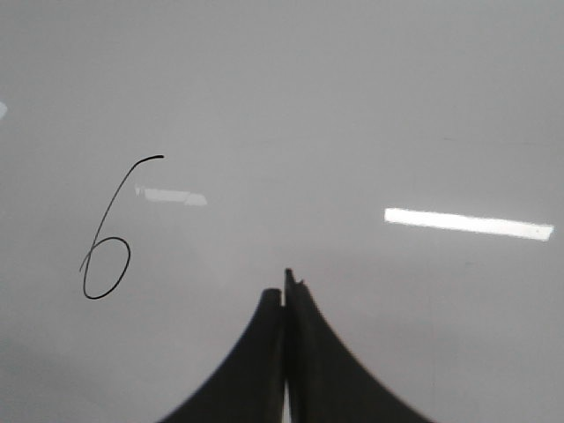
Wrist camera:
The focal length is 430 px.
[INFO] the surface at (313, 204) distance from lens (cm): 39.2
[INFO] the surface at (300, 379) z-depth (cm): 7.8
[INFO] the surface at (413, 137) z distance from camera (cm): 37.2
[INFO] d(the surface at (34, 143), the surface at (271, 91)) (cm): 29.0
